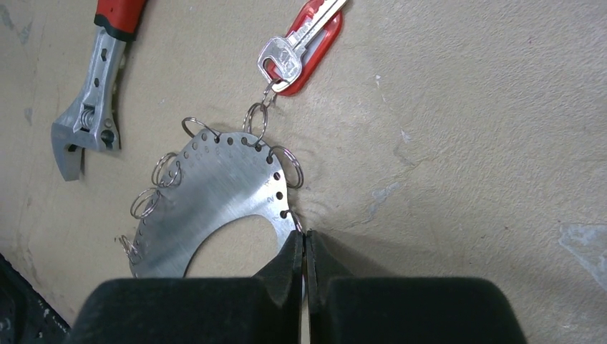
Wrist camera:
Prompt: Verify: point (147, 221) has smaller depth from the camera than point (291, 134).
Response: no

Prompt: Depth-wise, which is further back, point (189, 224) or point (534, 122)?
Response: Probably point (189, 224).

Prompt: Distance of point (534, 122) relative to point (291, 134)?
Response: Just about 3.9 inches.

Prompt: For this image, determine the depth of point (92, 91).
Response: It's 8.5 inches away.

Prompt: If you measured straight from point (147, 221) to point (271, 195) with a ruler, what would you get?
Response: Looks like 4.3 inches.

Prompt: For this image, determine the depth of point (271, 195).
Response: It's about 6.4 inches away.

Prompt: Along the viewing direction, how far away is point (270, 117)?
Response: 6.3 inches.

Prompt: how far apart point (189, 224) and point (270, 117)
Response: 3.5 inches

